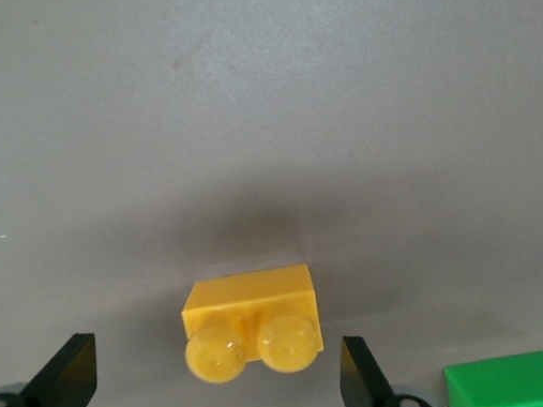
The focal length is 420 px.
### How far is pixel (225,42) from me, looking through this camera in centimetres?
about 20 cm

### How far is pixel (317,298) from me, looking through this camera in centimetres?
about 23 cm

### How far is the yellow block at (252,321) from me, looking through this camera in centimetres?
about 19 cm

